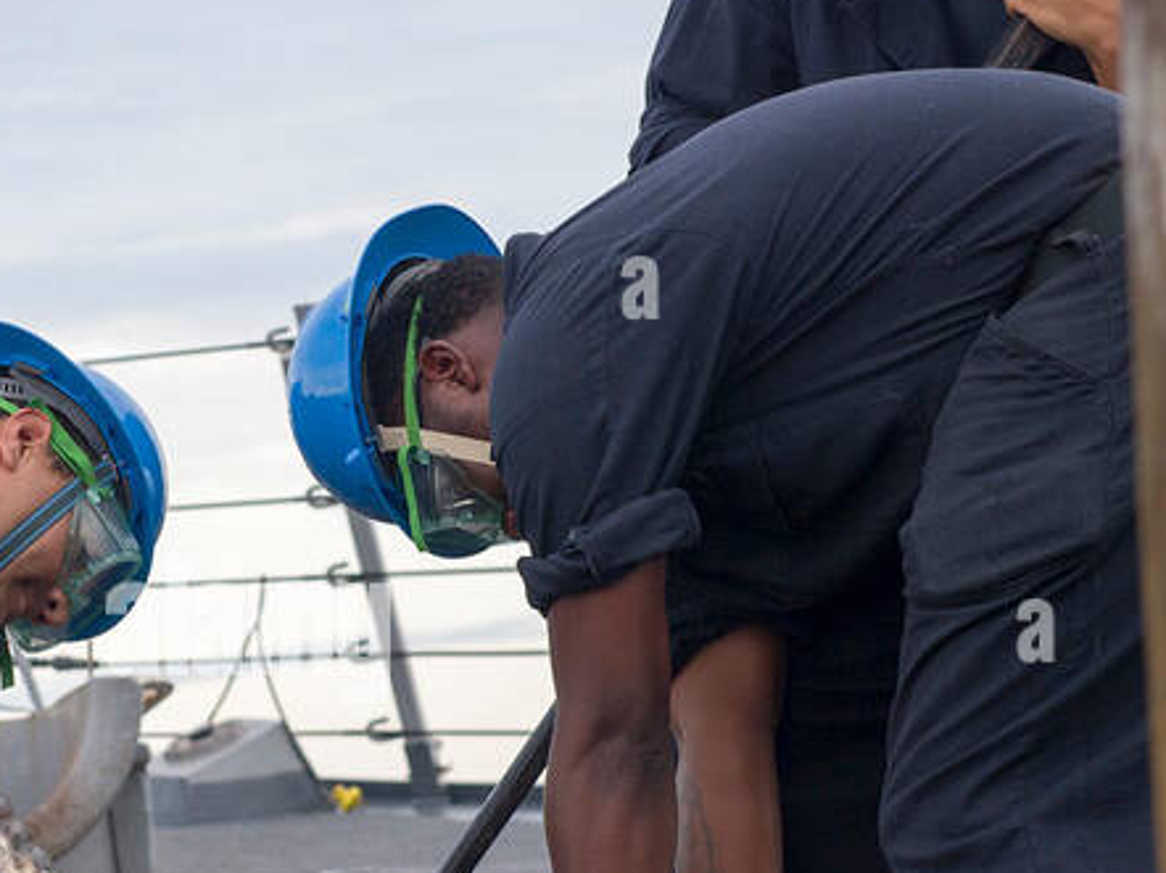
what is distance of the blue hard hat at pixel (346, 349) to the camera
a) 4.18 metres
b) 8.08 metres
a)
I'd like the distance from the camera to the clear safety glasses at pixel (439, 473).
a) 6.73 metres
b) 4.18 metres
b)
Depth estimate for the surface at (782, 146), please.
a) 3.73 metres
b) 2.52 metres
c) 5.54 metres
a)
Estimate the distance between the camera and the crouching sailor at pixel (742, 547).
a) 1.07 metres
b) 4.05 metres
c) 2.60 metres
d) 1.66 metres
b)
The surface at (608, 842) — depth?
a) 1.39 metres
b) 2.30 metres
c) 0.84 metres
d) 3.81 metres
d)
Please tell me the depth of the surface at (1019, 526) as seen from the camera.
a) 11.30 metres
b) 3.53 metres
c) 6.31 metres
b)
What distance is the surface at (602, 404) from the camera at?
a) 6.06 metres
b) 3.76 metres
b)
